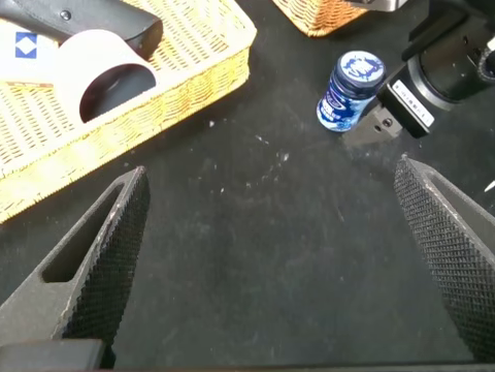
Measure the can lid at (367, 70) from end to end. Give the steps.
Actual size ≈ 4.5 cm
Opposite edges: (336, 70), (385, 70)
Apparent size = 385 − 336 = 49 px
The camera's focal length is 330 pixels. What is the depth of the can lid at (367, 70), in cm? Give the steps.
Distance = focal length × actual size / apparent size = 330 × 4.5 / 49 = 30.3 cm
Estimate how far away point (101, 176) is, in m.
0.34
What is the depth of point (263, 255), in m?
0.33
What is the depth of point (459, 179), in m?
0.37
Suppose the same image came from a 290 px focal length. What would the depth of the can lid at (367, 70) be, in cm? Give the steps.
Distance = focal length × actual size / apparent size = 290 × 4.5 / 49 = 26.6 cm
